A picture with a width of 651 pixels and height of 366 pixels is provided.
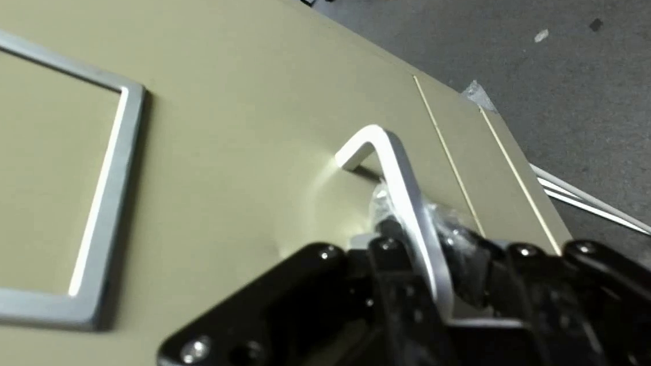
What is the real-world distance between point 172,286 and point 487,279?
3.57 inches

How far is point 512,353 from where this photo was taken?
84mm

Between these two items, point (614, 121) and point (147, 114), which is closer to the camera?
point (147, 114)

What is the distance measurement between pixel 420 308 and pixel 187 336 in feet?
0.164

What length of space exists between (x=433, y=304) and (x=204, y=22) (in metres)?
0.196

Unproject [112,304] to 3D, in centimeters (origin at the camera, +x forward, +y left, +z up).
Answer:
(11.7, 6.0, -3.4)

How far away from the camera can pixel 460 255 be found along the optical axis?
4.95 inches

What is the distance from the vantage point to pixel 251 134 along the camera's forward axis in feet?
0.630

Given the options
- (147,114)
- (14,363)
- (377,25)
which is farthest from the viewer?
(377,25)

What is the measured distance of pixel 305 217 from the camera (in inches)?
6.80

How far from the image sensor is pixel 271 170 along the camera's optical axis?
18.3 centimetres

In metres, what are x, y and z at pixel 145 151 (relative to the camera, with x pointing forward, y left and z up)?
(0.155, 0.066, 0.012)

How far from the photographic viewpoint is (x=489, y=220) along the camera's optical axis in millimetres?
260

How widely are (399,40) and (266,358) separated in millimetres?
2211

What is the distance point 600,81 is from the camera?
4.112 ft

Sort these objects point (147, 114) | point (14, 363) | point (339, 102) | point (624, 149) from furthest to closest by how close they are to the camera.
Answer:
1. point (624, 149)
2. point (339, 102)
3. point (147, 114)
4. point (14, 363)

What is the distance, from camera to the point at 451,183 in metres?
0.262

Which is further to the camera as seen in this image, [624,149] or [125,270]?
[624,149]

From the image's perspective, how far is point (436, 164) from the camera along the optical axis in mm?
265

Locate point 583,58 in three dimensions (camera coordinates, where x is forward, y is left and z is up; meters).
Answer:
(1.312, -0.794, 0.383)

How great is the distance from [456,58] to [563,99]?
1.778ft

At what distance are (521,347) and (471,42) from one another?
1.835 meters
